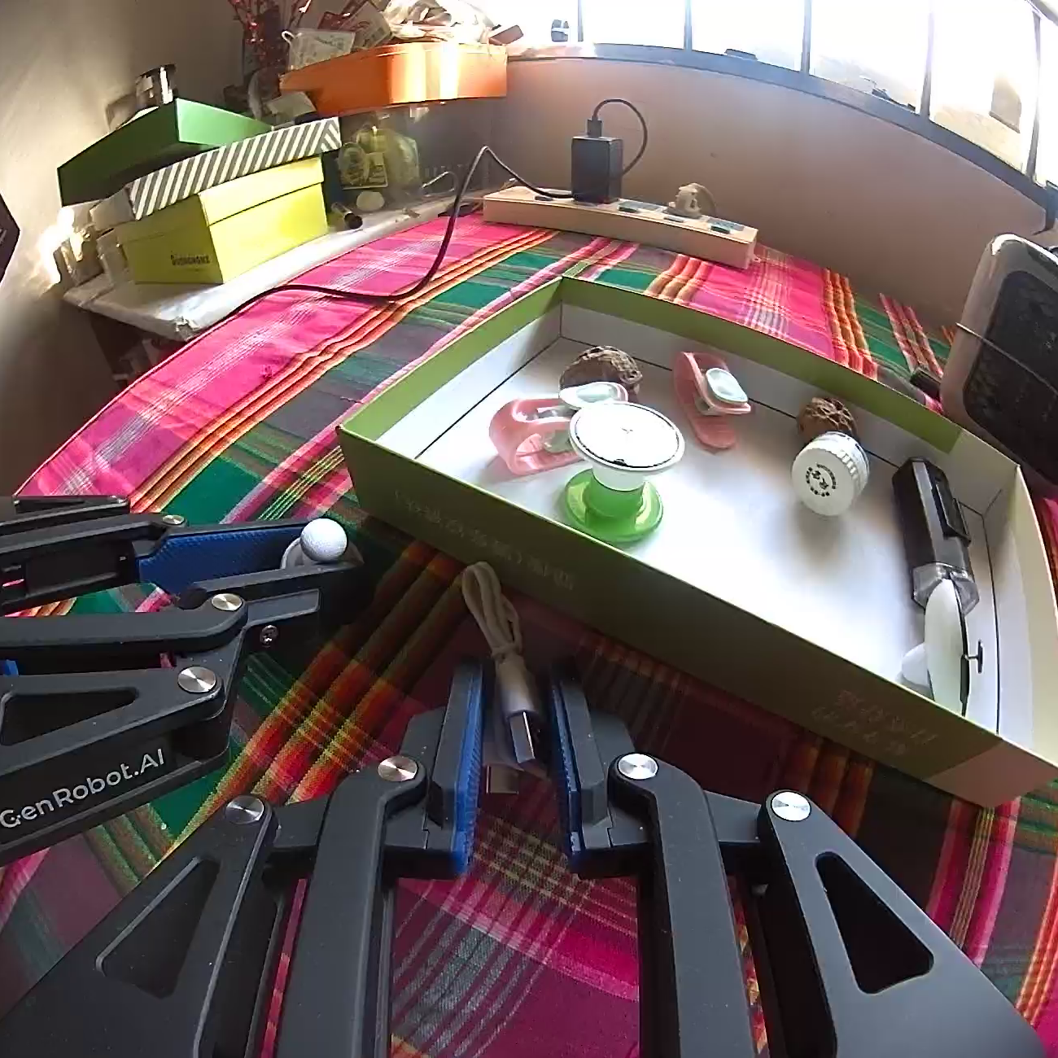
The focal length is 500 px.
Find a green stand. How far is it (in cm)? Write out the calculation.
Location: (614, 516)
Edge pixels: (563, 499), (661, 519)
Apparent span = sqrt((661 - 563)^2 + (519 - 499)^2) = 100 px
Real span: about 3.2 cm
Depth = focal length * real span / apparent span = 500 * 3.2 / 100 = 16.0 cm
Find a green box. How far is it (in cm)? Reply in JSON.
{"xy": [668, 615], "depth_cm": 11.2}
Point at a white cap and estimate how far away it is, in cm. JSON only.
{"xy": [831, 472], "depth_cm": 14.6}
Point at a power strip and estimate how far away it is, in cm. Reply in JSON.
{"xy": [636, 222], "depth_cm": 35.1}
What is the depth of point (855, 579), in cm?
14.2
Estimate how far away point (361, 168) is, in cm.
46.1
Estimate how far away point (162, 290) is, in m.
0.397
